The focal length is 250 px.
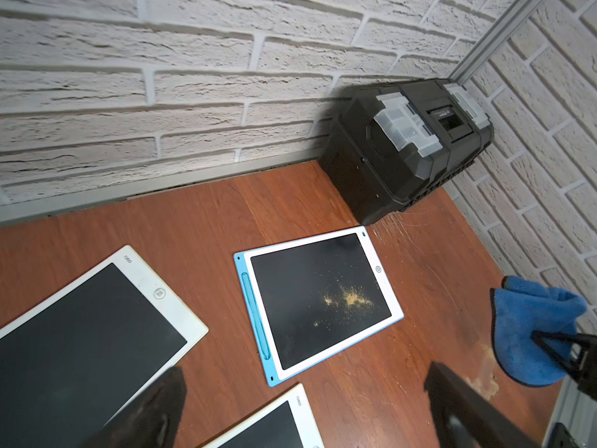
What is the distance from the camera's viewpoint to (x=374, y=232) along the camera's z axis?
543 millimetres

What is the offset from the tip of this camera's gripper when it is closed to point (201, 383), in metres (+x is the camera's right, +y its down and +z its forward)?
(-0.127, 0.138, 0.226)

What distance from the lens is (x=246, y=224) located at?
441mm

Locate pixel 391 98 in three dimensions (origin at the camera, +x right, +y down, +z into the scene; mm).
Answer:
(167, -210, 450)

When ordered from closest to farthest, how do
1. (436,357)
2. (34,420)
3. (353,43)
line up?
1. (34,420)
2. (353,43)
3. (436,357)

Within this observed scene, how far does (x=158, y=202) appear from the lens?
0.403 meters

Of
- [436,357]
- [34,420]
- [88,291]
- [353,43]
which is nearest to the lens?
[34,420]

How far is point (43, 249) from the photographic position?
0.324 meters

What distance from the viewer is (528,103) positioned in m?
0.547

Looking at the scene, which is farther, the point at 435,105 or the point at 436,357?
the point at 435,105

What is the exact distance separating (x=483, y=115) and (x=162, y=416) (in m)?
0.774

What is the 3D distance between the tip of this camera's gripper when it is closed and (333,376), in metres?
0.334

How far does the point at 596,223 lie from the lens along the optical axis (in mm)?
512

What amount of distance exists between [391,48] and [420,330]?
1.657ft

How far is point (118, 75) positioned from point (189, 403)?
36.5 cm

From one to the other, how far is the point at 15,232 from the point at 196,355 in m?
0.263

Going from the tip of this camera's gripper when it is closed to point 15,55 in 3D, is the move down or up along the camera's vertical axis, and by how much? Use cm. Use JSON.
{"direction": "up", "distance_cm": 19.4}

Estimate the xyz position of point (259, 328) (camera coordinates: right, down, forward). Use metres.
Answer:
(-0.057, 0.145, 0.370)

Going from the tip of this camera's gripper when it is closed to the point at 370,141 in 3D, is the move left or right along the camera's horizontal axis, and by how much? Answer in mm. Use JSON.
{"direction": "right", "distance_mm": 124}

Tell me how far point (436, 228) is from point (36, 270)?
745 millimetres

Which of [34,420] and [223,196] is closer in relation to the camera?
[34,420]

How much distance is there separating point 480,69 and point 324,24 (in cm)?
48.6

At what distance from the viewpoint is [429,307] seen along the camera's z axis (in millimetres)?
508

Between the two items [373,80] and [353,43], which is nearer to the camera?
[353,43]

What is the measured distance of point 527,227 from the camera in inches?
24.22

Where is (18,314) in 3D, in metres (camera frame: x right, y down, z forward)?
(-0.314, 0.095, 0.291)

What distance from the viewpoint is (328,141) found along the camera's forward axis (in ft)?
1.691
